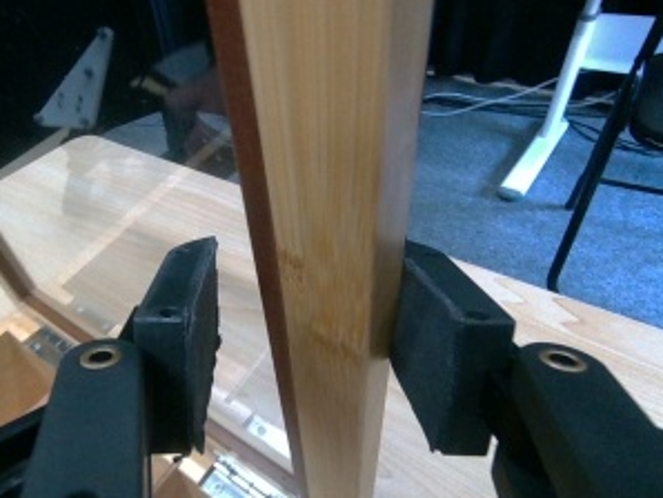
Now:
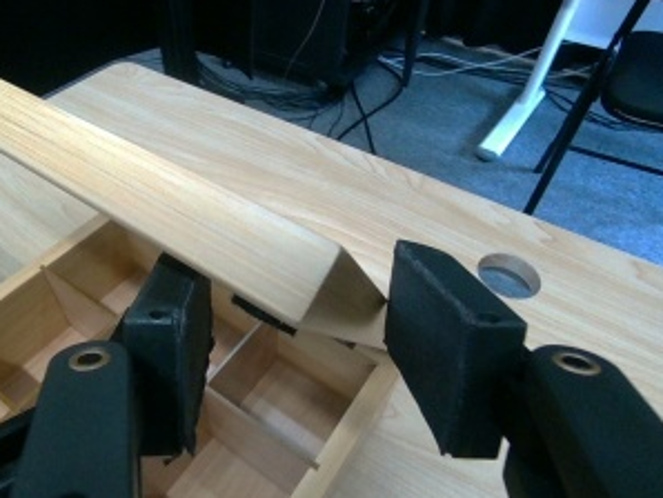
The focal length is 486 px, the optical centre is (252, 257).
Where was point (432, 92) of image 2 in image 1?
[446, 132]
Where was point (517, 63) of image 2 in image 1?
[534, 95]
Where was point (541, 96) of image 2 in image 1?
[564, 128]
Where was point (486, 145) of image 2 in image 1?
[508, 184]
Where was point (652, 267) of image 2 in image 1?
out of view
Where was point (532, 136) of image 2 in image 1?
[559, 170]
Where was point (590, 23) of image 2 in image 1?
[608, 48]
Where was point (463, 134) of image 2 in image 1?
[483, 174]
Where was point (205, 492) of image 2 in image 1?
out of view
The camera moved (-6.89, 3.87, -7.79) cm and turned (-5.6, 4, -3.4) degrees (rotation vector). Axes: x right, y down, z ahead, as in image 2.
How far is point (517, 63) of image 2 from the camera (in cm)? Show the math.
In image 1: (534, 95)
Lens distortion: small
Corrected for the turn = (534, 95) rotated by (5.6, -4, 3.4) degrees = (510, 64)
Parallax in x = 510 - 517 = -7 px, too small to triangulate
Depth ~ 182.1 cm
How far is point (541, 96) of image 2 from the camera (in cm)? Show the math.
In image 1: (564, 128)
Lens distortion: small
Corrected for the turn = (564, 128) rotated by (5.6, -4, 3.4) degrees = (534, 100)
Parallax in x = 534 - 541 = -7 px, too small to triangulate
Depth ~ 161.4 cm
